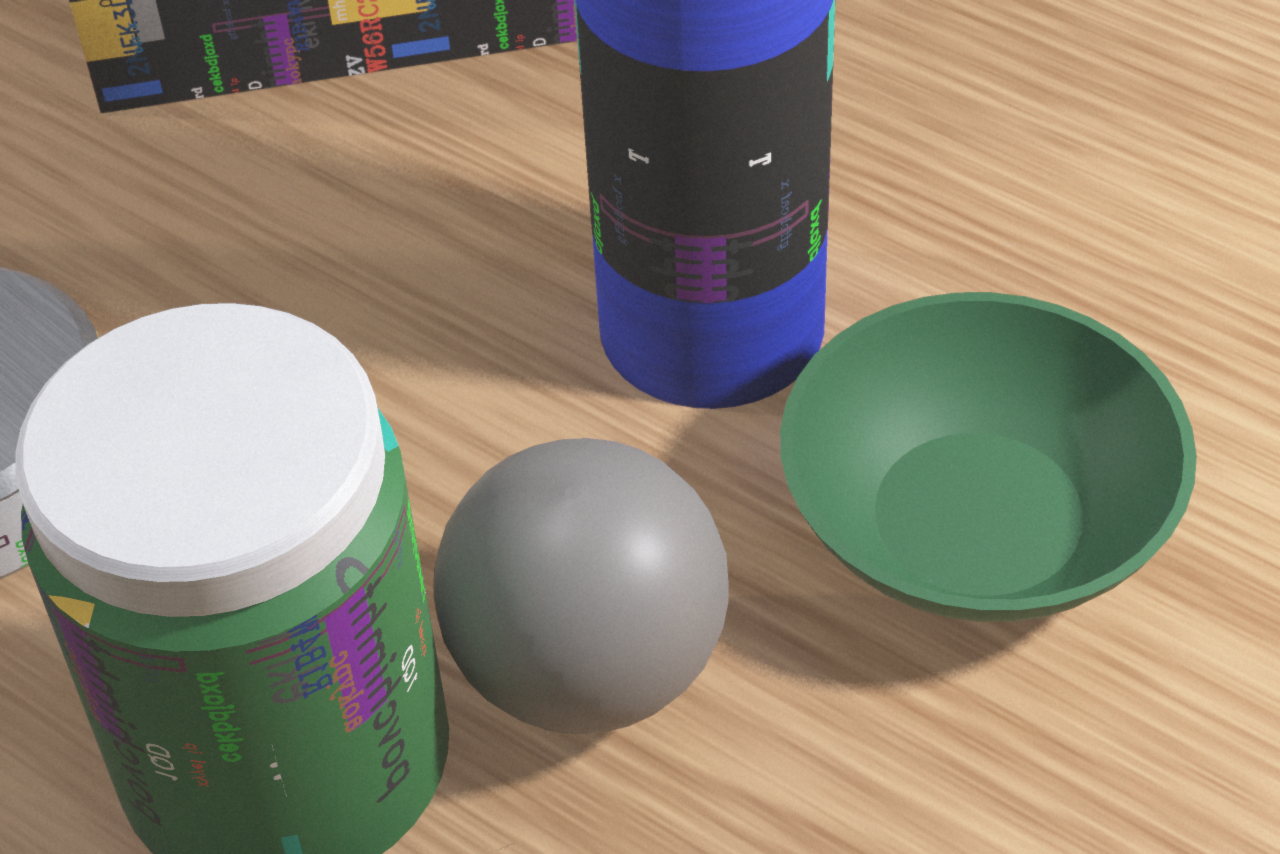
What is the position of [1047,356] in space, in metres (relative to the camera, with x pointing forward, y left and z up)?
(0.603, -0.102, 0.018)

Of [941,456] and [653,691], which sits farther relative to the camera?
[941,456]

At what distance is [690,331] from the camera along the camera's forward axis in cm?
60.0

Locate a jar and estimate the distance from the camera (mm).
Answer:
(236, 584), 450 mm

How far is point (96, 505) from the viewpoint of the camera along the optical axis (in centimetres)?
45.6

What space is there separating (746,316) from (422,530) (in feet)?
0.32

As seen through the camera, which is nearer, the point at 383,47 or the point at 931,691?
the point at 931,691

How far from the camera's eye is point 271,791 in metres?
0.50

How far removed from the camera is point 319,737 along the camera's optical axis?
19.31 inches

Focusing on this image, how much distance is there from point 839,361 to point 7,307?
0.21m

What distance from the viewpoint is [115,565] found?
0.45 metres

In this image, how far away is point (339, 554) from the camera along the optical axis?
46.6 centimetres

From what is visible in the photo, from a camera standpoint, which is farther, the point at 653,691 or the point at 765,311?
the point at 765,311

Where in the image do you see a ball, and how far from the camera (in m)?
[581,585], 0.513 m

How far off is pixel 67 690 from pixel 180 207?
16.2 cm

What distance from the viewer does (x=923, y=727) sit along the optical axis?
55.8 centimetres

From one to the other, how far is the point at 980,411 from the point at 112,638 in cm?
24.2

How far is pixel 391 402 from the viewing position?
2.060 ft

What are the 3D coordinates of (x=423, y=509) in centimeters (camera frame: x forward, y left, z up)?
(60.4, 5.4, -2.1)
